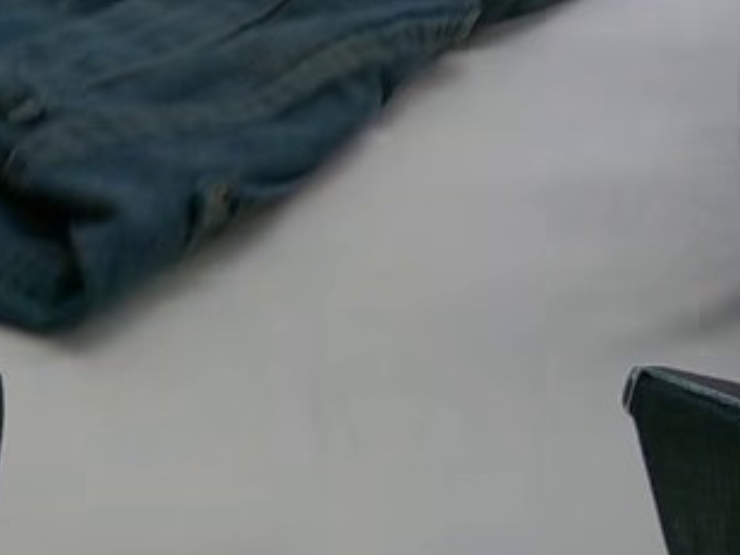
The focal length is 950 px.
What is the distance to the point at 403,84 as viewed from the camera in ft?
1.191

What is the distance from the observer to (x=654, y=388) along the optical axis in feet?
0.319

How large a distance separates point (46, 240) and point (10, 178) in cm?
2.4

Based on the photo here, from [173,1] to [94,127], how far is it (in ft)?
0.371

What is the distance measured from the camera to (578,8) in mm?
446

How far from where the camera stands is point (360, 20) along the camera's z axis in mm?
350

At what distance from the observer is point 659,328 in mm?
249

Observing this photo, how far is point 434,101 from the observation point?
35.6 centimetres

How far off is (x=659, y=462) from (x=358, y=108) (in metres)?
0.243

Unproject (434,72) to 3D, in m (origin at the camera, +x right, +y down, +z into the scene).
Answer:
(0.023, -0.077, 0.377)

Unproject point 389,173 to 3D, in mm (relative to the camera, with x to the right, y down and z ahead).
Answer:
(5, -33, 308)

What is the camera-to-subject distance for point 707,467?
0.288ft

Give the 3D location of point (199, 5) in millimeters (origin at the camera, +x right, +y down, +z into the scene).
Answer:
(-63, -99, 351)

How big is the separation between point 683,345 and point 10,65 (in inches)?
8.18

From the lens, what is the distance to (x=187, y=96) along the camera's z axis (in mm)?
303

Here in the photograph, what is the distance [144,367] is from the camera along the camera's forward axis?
21.5 centimetres
